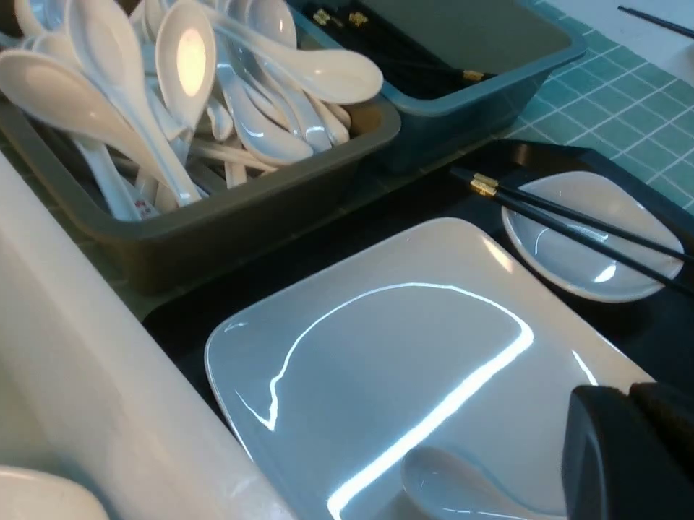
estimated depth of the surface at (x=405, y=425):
38.7 centimetres
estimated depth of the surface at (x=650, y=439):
9.5 centimetres
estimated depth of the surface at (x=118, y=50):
41.7 centimetres
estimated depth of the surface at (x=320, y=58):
47.0 centimetres
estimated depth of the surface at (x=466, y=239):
47.3 centimetres
